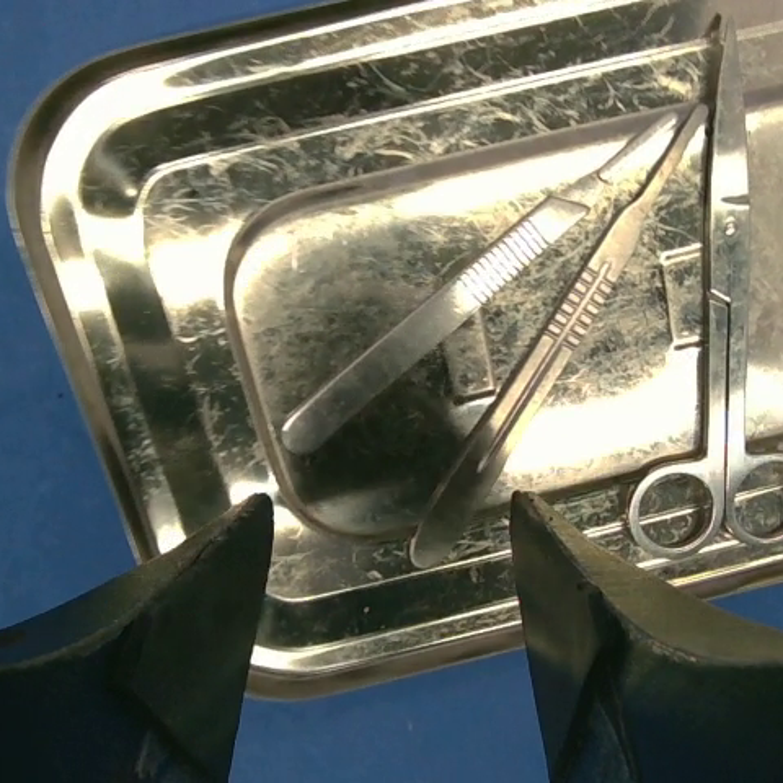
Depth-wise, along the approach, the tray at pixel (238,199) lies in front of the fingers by 5.5 cm.
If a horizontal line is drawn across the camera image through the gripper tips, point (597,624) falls below it.
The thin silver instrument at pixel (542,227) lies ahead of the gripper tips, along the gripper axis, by 5.5 cm.
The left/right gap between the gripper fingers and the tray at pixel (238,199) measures 3.7 cm to the left.
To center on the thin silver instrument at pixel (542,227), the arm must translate right.
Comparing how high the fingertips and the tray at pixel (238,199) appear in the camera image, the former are lower.
